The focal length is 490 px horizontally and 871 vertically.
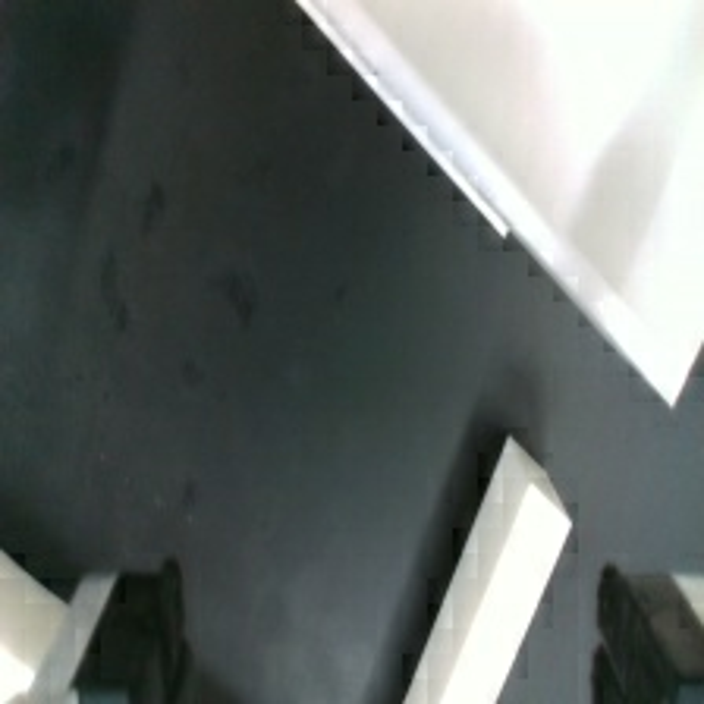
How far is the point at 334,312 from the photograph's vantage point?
22.3cm

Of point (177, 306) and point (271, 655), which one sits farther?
point (271, 655)

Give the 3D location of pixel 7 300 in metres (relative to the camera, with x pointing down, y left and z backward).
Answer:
(-0.012, 0.156, -0.222)

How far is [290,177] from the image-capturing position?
214 mm

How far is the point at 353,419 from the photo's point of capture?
0.23 m

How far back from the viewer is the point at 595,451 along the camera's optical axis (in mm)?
233

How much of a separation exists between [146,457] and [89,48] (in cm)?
10.3

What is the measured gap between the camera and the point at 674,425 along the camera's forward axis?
0.758ft

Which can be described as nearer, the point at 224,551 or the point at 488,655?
the point at 488,655

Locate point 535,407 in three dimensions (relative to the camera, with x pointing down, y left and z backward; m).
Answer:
(0.016, -0.082, -0.229)

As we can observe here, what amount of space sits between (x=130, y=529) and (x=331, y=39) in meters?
0.16

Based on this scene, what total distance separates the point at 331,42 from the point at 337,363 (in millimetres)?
78

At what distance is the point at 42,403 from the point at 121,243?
59 mm

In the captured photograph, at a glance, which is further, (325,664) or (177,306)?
(325,664)

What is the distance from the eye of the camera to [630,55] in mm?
208

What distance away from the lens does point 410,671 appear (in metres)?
0.25

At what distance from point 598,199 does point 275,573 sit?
0.18 m

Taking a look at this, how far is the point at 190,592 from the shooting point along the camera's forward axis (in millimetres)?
244

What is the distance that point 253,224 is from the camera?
0.22 meters

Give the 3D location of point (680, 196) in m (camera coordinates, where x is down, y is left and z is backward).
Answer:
(-0.037, -0.140, -0.216)

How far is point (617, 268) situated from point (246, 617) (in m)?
0.20
